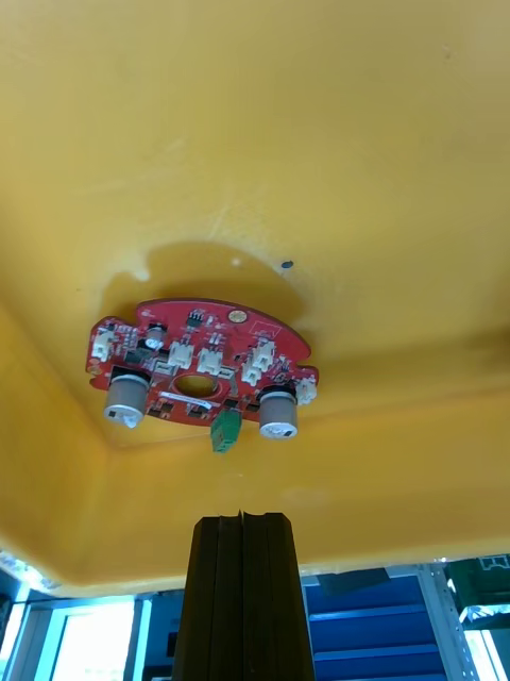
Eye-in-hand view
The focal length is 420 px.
lens-to-circuit board at (201,363) distance (cm): 15.3
point (137,320) depth estimate (cm): 14.8
point (37,422) camera distance (cm): 16.9
